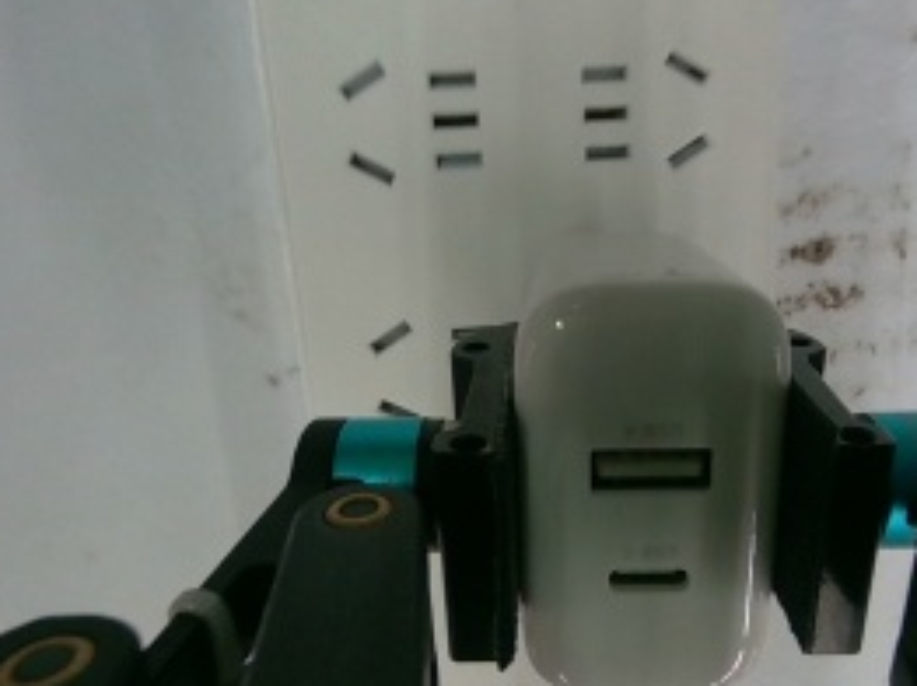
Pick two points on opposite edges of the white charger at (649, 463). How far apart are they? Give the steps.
True size ≈ 3.0 cm
Edges: (526, 463), (778, 463)
Size in pixels = 778 - 526 = 252 px
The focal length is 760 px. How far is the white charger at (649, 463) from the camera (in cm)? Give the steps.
Distance from the camera = focal length * true size / size in pixels = 760 * 3.0 / 252 = 9.0 cm
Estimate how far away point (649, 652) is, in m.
0.095
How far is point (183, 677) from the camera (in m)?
0.063
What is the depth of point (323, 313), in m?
0.130
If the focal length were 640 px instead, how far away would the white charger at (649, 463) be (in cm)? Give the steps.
Distance from the camera = focal length * true size / size in pixels = 640 * 3.0 / 252 = 7.6 cm
